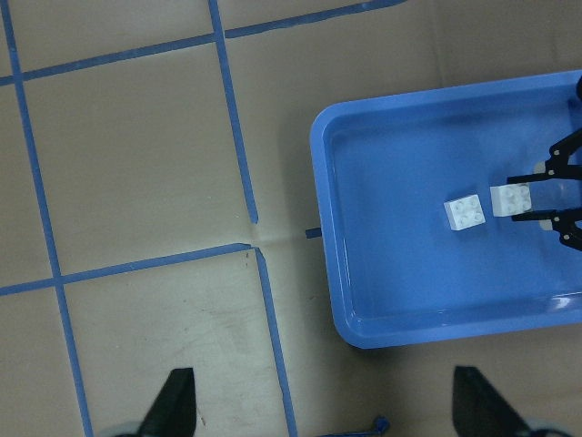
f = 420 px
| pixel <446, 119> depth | 18.6 inches |
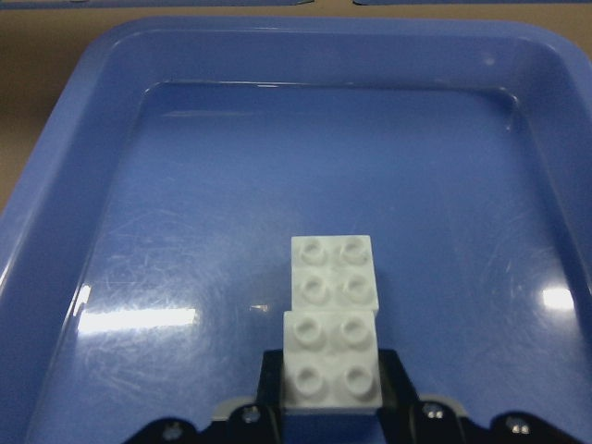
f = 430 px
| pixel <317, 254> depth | 6.5 inches |
